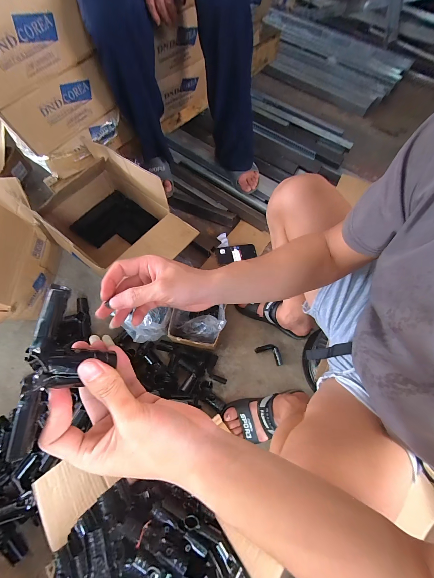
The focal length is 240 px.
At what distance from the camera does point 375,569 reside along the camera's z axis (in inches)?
7.36

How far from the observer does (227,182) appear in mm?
935

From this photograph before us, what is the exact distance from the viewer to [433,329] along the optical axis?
254mm

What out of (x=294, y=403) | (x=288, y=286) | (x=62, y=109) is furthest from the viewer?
(x=62, y=109)

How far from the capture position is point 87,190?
3.257 feet

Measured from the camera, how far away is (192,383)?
672 millimetres

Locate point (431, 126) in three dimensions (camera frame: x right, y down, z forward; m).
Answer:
(0.205, -0.156, 0.232)

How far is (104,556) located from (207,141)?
124.0 centimetres

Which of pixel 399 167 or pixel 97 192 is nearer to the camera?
pixel 399 167

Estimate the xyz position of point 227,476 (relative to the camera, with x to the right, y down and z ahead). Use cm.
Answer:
(0.9, 15.1, 19.5)

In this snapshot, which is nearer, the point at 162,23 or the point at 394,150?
the point at 162,23

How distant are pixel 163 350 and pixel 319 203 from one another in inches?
22.32

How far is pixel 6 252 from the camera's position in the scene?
69.3 cm

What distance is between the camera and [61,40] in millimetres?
559

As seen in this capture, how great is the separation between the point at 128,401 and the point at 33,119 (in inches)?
31.79

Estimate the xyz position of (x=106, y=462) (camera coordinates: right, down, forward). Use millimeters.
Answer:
(-86, 136, 189)

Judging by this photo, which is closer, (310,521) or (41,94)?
(310,521)

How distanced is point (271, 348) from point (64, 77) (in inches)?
36.06

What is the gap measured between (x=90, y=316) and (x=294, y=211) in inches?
26.88

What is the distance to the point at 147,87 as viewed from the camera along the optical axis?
2.288 feet

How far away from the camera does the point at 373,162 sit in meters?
1.016

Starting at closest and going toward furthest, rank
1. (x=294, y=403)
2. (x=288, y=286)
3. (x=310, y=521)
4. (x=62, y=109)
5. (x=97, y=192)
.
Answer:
1. (x=310, y=521)
2. (x=288, y=286)
3. (x=294, y=403)
4. (x=62, y=109)
5. (x=97, y=192)

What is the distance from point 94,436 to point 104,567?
398 mm
